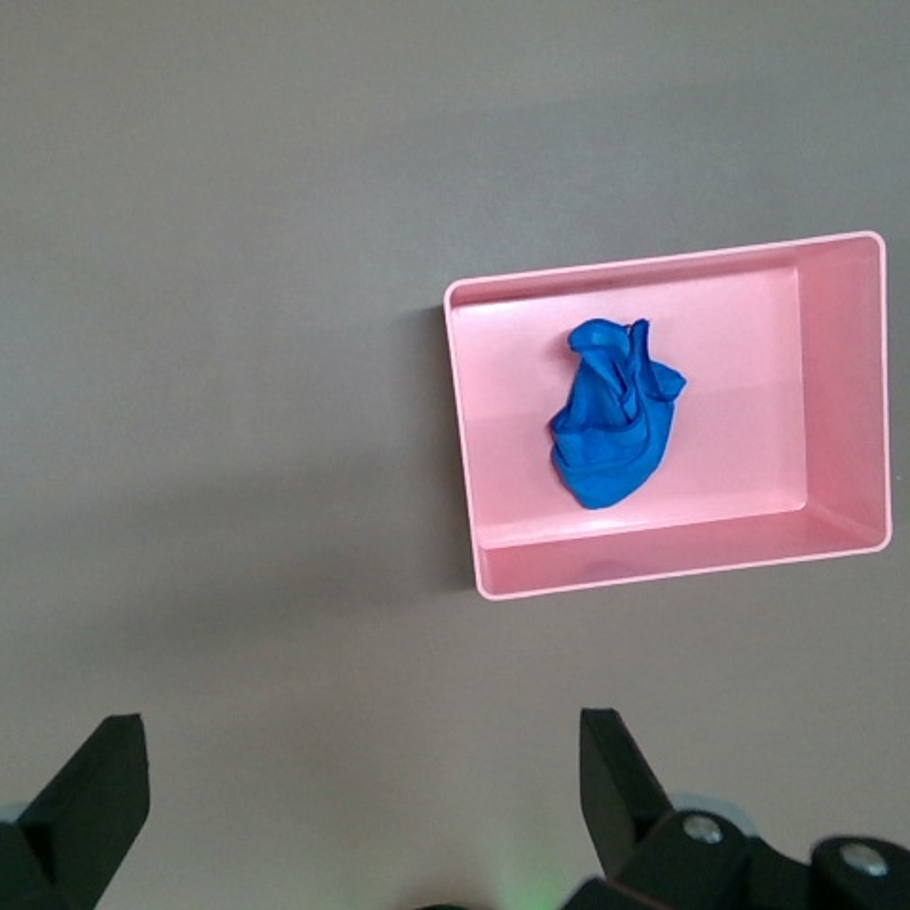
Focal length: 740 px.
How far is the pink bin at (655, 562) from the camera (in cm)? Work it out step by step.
Real size ≈ 33.3 cm
Edges: (458, 442), (888, 391)
Size in pixels = sqrt((888 - 458)^2 + (442 - 391)^2) = 433 px
Depth = focal length * real size / size in pixels = 740 * 33.3 / 433 = 56.9 cm
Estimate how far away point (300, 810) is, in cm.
70.1
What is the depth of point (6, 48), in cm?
58.3
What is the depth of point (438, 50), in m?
0.587
